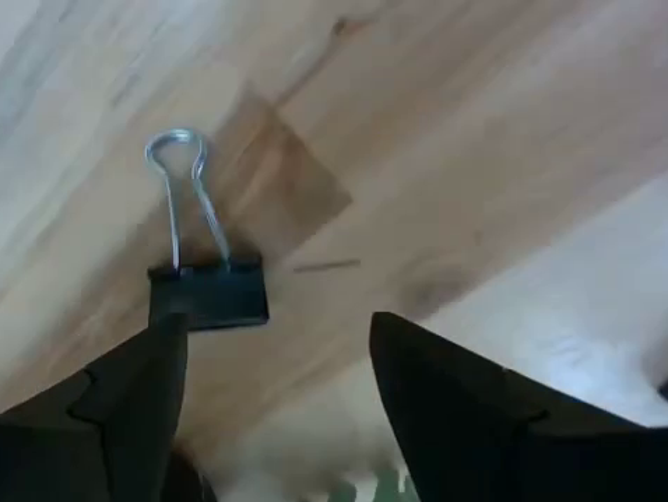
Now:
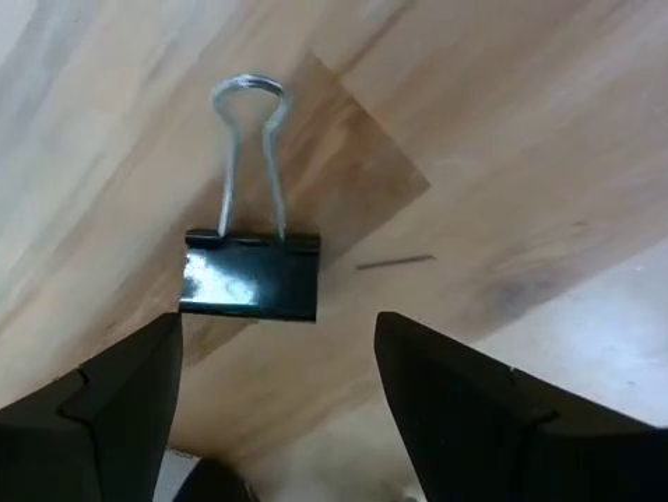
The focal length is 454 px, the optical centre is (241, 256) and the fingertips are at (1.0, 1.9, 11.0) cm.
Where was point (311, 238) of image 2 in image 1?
[253, 256]
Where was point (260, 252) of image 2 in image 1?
[212, 276]
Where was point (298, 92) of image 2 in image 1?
[240, 122]
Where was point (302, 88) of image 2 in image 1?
[244, 118]
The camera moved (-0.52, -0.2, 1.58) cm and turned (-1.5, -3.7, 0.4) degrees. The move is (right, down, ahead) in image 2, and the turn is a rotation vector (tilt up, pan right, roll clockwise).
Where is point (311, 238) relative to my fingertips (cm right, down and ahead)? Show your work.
Match in image 1: (253, 256)
Lens distortion: small
With the camera's turn undone = (253, 256) rotated by (1.5, 3.7, -0.4) degrees = (282, 244)
Parallax in x = 282 − 311 = -29 px
Pixels from centre = 282 − 241 = 41 px
Depth = (focal length × move right − pixels from centre × move ahead) / parallax = (454 × (-0.52) − 41 × 1.58) / (-29) = (-236.08 − 64.78) / (-29) = -300.86 / (-29) = 10.4 cm
Right of the camera = (x − centre x) × depth / focal length = (311 − 241) × 10.4 / 454 = 1.6 cm
Down from the camera = (y − centre y) × depth / focal length = (238 − 256) × 10.4 / 454 = -0.4 cm
Offset = (right, down, depth) − fingertips = (1.6, -0.4, 10.4) − (1.0, 1.9, 11.0) = (0.6, -2.3, -0.6) cm
Between the fingers? no
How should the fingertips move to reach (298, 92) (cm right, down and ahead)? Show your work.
Match in image 1: (240, 122)
Lens distortion: small
With the camera's turn undone = (240, 122) rotated by (1.5, 3.7, -0.4) degrees = (268, 109)
Parallax in x = 268 − 298 = -30 px
Pixels from centre = 268 − 241 = 27 px
Depth = (focal length × move right − pixels from centre × move ahead) / parallax = (454 × (-0.52) − 27 × 1.58) / (-30) = (-236.08 − 42.66) / (-30) = -278.74 / (-30) = 9.3 cm
Right of the camera = (x − centre x) × depth / focal length = (298 − 241) × 9.3 / 454 = 1.2 cm
Down from the camera = (y − centre y) × depth / focal length = (92 − 256) × 9.3 / 454 = -3.4 cm
Offset = (right, down, depth) − fingertips = (1.2, -3.4, 9.3) − (1.0, 1.9, 11.0) = (0.2, -5.3, -1.7) cm
Between the fingers? no
